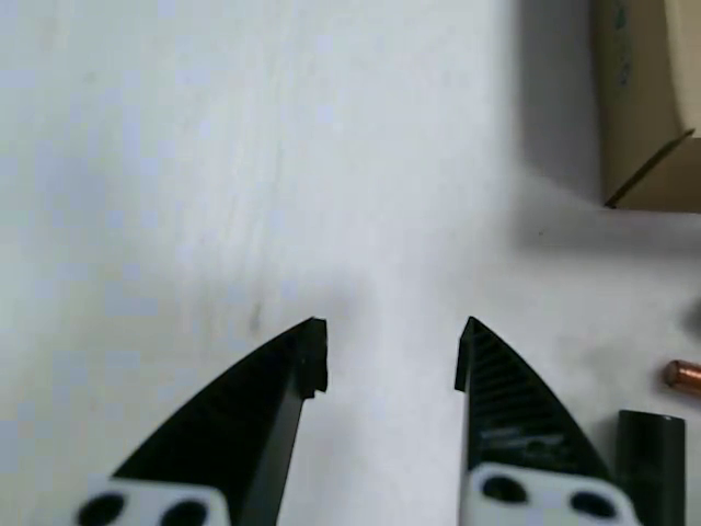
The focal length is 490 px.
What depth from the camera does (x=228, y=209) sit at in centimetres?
19.3

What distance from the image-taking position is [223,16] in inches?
8.78

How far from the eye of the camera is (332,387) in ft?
0.554

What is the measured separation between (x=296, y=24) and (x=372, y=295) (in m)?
0.127

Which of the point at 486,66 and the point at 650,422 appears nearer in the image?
the point at 650,422

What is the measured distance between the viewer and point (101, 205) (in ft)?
0.653

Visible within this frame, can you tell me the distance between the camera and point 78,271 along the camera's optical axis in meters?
0.191

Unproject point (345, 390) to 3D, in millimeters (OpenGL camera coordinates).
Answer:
(-1, -43, -168)

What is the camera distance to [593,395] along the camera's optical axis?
16.1 centimetres

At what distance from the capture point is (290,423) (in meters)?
0.105

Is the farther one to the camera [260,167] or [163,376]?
[260,167]

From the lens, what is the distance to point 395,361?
17.0cm

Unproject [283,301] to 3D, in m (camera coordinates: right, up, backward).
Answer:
(-0.024, -0.014, -0.180)

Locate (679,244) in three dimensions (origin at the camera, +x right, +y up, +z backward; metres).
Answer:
(0.115, 0.007, -0.173)

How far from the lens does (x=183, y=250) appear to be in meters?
0.190

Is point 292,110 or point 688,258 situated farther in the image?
point 292,110

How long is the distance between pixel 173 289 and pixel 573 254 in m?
0.146

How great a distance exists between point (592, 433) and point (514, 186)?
88 millimetres

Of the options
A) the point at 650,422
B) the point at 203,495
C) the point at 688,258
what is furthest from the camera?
the point at 688,258

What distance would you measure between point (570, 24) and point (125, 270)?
0.670ft

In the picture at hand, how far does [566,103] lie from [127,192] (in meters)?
0.177

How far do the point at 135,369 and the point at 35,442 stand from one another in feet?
0.135

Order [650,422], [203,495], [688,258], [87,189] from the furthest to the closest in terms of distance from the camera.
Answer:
[87,189], [688,258], [650,422], [203,495]
